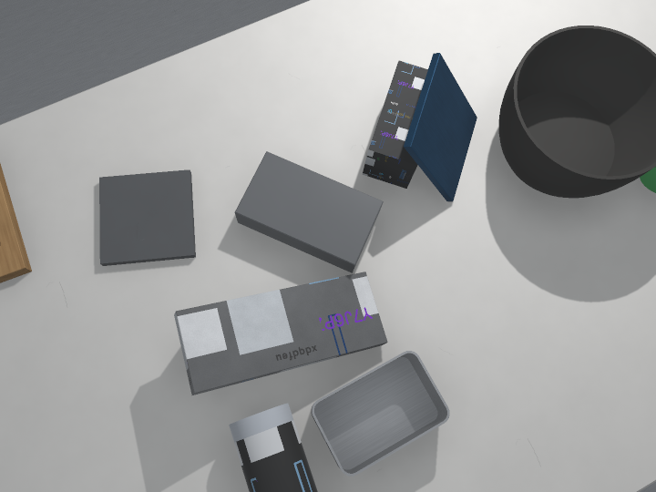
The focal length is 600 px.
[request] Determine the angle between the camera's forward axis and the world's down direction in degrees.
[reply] 16
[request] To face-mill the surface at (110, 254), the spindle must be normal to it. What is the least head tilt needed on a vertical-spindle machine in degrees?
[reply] 0
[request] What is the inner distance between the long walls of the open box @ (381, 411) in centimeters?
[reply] 6.4
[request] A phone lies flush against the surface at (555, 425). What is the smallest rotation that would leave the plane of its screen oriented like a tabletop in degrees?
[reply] 0
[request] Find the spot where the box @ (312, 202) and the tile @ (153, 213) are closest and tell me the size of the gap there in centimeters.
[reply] 4.2
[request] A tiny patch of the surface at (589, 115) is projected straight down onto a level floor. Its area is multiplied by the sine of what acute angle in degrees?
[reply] 90
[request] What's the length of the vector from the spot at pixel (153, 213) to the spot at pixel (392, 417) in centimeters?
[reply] 29.5
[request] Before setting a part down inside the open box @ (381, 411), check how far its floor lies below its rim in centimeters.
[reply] 3.7
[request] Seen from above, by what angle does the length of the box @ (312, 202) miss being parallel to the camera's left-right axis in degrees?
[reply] 24
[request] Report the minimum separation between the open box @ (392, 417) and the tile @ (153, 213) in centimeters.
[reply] 17.8
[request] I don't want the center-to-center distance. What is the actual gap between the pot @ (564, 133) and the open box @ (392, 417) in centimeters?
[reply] 19.9
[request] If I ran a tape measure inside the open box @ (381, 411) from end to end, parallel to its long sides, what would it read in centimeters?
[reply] 10.1
